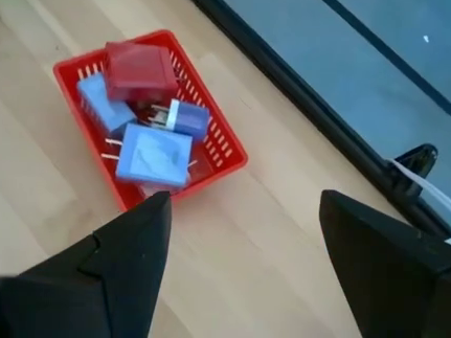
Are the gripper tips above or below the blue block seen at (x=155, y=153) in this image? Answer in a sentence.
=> The gripper tips appear below the blue block seen at (x=155, y=153) in the image.
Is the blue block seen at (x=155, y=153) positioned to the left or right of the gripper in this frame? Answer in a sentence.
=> Relative to the end effector, the blue block seen at (x=155, y=153) falls on the left.
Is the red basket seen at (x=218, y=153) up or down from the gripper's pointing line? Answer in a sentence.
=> In the gripper's frame, pointing straight at the red basket seen at (x=218, y=153) requires the gripper to move down.
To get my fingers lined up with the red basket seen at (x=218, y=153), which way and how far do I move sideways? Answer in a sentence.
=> The lateral offset of the red basket seen at (x=218, y=153) from the gripper fingertips is 1.2 centimeters left.
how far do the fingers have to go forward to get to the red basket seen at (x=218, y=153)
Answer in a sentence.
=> Along the gripper's pointing direction, the red basket seen at (x=218, y=153) lies ahead of the fingertips by 20.7 centimeters.
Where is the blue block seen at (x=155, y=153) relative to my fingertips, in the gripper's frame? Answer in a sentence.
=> Using the gripper's own axes, the move from the fingertips to the blue block seen at (x=155, y=153) is 6.3 centimeters left, 4.5 centimeters down and 16.2 centimeters forward.
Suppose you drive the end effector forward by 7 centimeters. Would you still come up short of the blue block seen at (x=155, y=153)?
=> Yes
